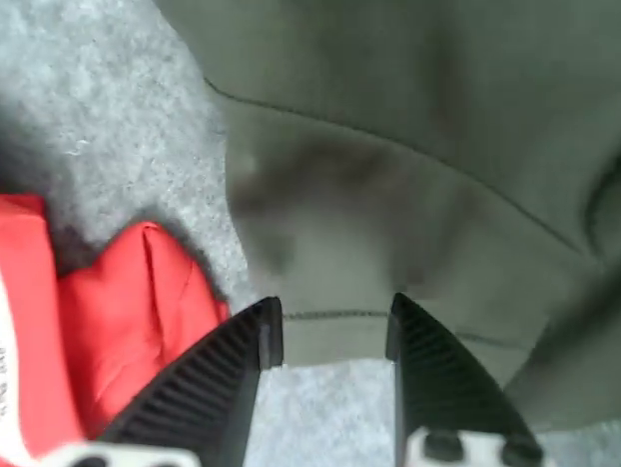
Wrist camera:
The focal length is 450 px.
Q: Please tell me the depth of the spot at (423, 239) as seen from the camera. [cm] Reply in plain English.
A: The distance between the lens and the spot at (423, 239) is 15.0 centimetres.
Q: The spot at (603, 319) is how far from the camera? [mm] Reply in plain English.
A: The distance between the lens and the spot at (603, 319) is 154 millimetres.
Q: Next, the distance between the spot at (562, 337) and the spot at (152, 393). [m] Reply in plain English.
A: Taking depth into account, the spot at (562, 337) and the spot at (152, 393) are 0.139 metres apart.
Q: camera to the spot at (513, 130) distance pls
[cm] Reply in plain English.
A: The z-distance from the camera to the spot at (513, 130) is 13.8 centimetres.
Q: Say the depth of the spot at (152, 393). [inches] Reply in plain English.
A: The estimated depth of the spot at (152, 393) from the camera is 3.5 inches.
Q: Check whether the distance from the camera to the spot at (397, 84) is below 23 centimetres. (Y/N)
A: Y.
